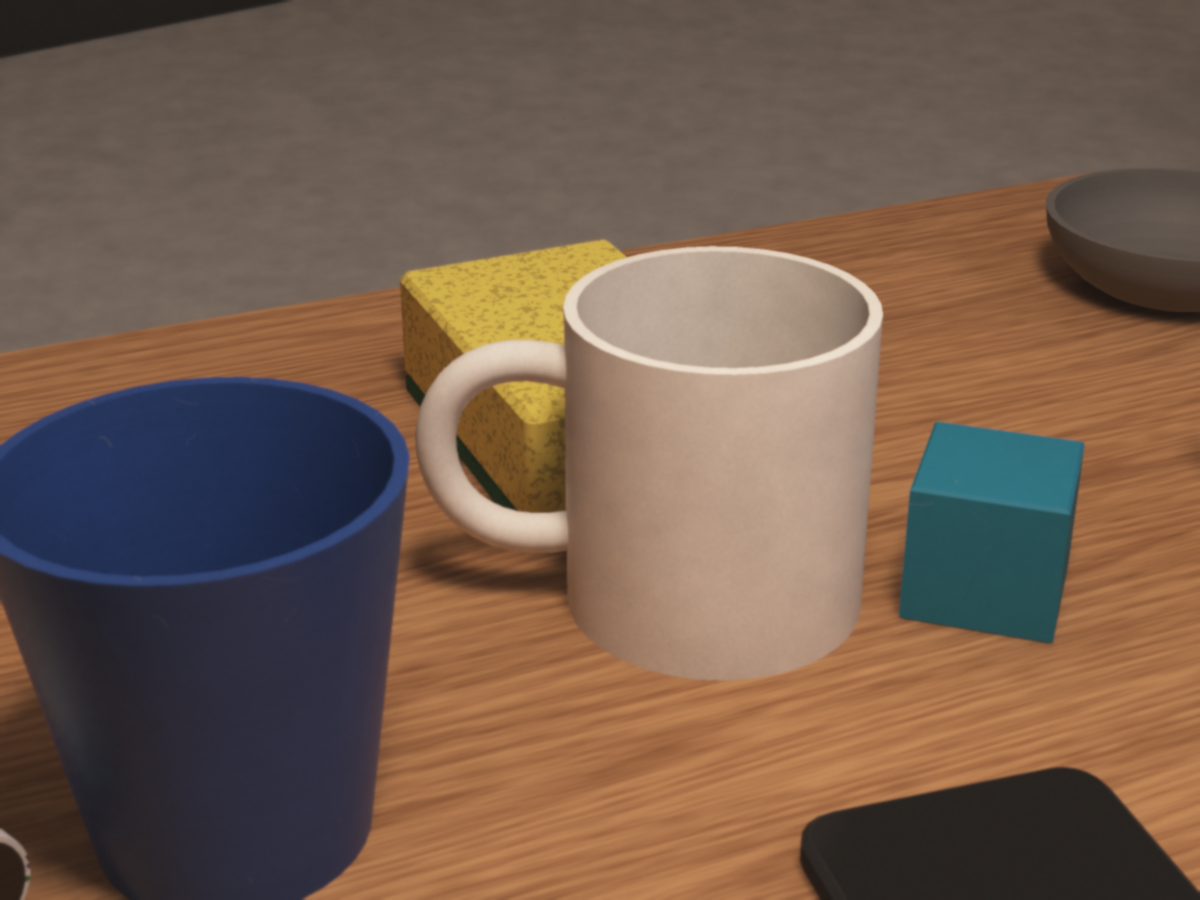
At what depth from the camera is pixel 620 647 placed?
44.6 cm

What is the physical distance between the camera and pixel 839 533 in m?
0.435

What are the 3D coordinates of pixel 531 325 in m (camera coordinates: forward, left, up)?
(0.526, 0.020, 0.036)

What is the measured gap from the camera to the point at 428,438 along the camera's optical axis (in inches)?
17.52

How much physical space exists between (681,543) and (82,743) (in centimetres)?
14.3

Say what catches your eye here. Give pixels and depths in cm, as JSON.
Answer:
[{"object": "block", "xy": [990, 531], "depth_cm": 44.3}]

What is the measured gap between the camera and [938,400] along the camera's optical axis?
22.52 inches

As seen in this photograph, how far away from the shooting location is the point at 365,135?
2.712m

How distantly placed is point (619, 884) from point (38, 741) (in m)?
0.141

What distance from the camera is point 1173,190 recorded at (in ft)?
2.212

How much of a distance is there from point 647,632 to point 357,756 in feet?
0.314

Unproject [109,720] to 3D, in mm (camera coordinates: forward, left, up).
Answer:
(338, 90, -50)

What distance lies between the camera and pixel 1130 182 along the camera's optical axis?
0.674 meters

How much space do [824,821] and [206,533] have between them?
0.475 ft

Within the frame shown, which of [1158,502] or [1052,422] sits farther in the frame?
[1052,422]

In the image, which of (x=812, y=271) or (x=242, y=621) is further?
(x=812, y=271)

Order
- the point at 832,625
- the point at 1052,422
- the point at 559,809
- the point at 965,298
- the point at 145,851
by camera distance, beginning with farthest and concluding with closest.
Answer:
the point at 965,298, the point at 1052,422, the point at 832,625, the point at 559,809, the point at 145,851

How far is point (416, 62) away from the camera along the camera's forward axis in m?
3.047
